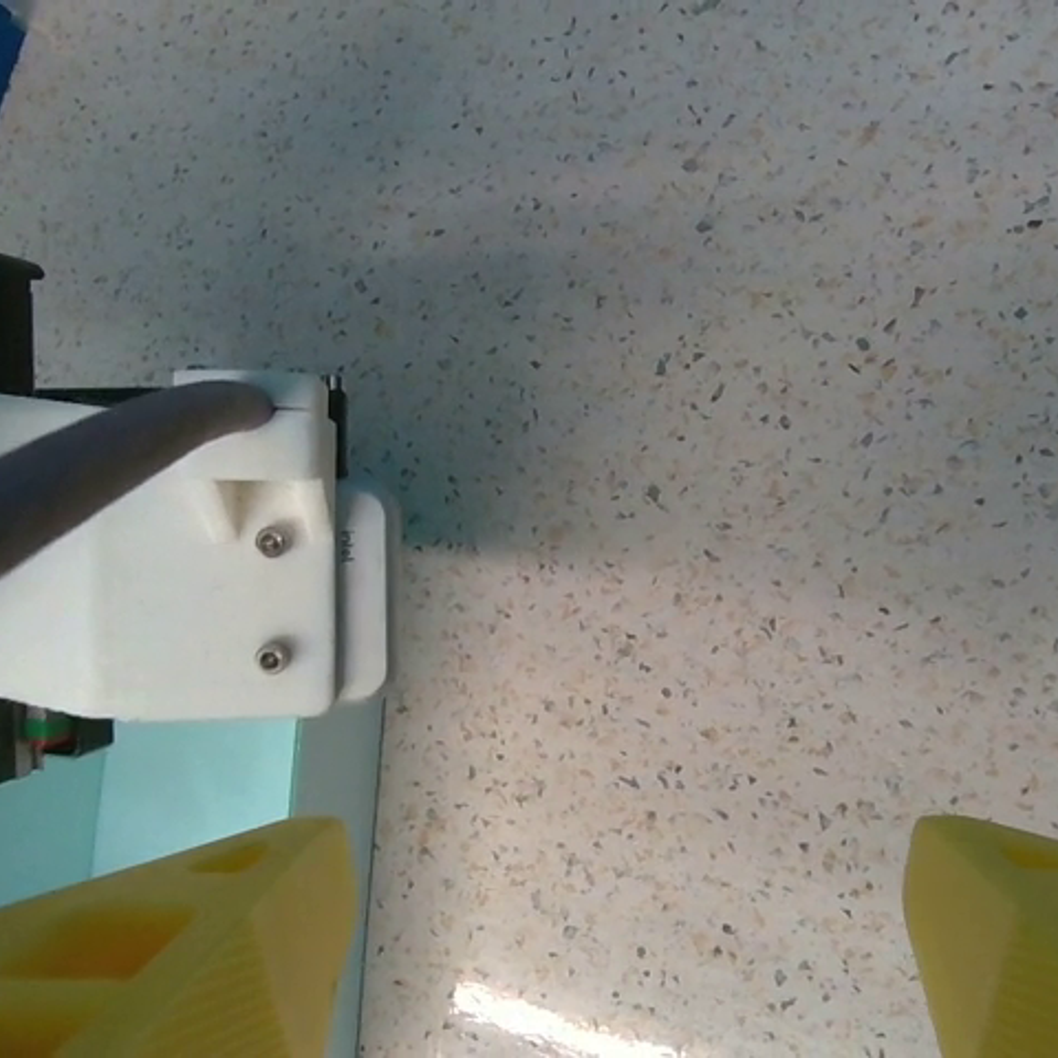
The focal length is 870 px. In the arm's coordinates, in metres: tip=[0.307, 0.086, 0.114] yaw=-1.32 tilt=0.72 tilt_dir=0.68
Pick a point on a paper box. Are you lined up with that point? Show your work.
Paper box: pixel (203, 783)
Where the gripper would land if lowered straight down: (788, 774)
Error right in the picture ≈ -0.168 m
Error up in the picture ≈ -0.007 m
Picture right, in the arm's axes = (cos(yaw), sin(yaw)) = (cos(-1.32), sin(-1.32)) = (0.248, -0.969)
Picture up, in the arm's axes = (-sin(yaw), cos(yaw)) = (0.969, 0.248)
Move = error right * picture right + error up * picture up = -0.168 * (0.248, -0.969) + (-0.007) * (0.969, 0.248) = (-0.048, 0.161) m
Goal = tip + move = (0.307, 0.086) + (-0.048, 0.161) = (0.259, 0.247) m
Length of the move = sqrt((-0.048)^2 + 0.161^2) = 0.168 m
Lined up (within 0.02 m)? 0.168 >= 0.02, so no
